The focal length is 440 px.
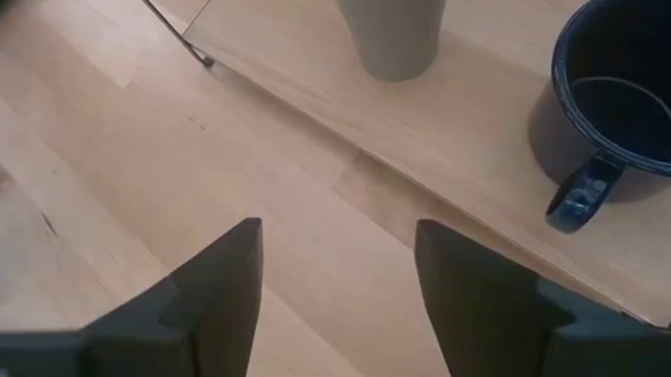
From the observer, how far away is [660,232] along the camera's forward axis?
271 mm

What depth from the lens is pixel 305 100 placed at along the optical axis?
339 millimetres

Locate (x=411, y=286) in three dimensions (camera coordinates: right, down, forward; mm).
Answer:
(55, 71, 331)

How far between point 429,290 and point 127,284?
0.345 m

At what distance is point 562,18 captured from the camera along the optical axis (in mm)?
319

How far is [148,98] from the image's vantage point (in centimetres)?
42.4

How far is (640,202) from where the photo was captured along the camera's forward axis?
0.275m

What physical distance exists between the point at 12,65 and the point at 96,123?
0.154 m

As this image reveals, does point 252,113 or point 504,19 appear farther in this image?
point 252,113

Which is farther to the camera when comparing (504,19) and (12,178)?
(12,178)

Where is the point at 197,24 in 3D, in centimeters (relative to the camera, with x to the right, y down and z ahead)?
(-12.4, -14.7, 38.0)

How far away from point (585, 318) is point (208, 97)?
1.296 ft

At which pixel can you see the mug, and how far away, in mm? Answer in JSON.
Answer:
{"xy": [646, 73], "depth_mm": 283}

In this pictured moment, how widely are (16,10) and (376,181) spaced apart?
49.0cm

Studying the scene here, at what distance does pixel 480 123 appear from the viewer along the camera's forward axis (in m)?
0.309

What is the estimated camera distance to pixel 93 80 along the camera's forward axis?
17.48 inches

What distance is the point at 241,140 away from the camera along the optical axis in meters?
0.391
